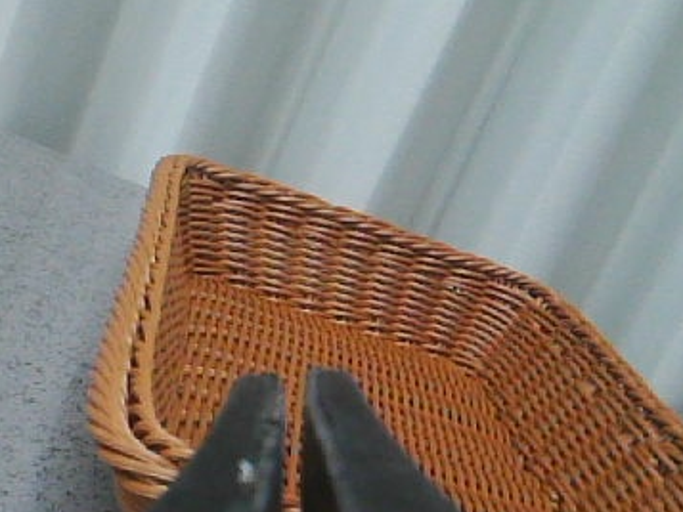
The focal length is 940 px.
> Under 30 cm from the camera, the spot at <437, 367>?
Nope.
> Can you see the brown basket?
Yep.
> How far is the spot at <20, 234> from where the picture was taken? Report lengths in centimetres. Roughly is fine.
About 46 cm.
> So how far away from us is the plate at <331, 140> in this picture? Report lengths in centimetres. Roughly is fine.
Not in view.
